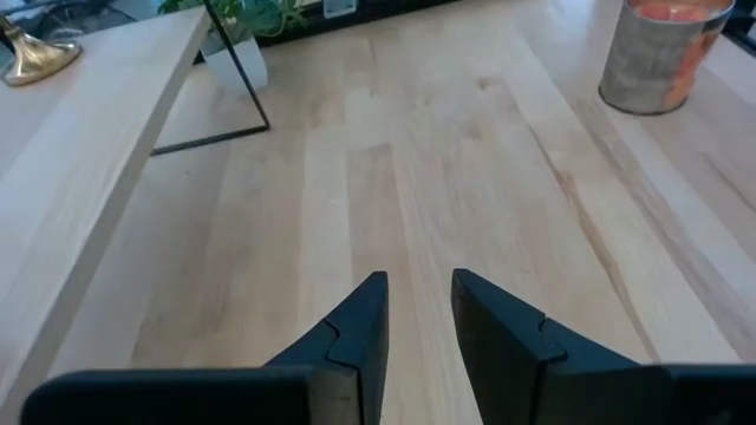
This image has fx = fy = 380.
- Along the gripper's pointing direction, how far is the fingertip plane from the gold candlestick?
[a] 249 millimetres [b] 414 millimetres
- [a] 249 millimetres
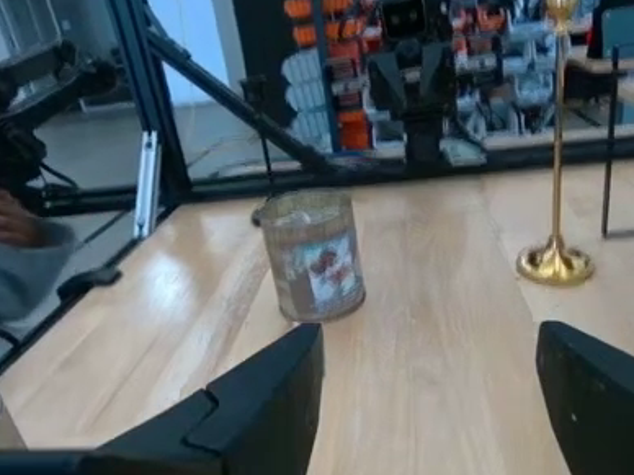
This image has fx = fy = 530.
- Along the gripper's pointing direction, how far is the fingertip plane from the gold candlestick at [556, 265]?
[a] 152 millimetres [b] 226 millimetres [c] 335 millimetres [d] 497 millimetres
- [c] 335 millimetres
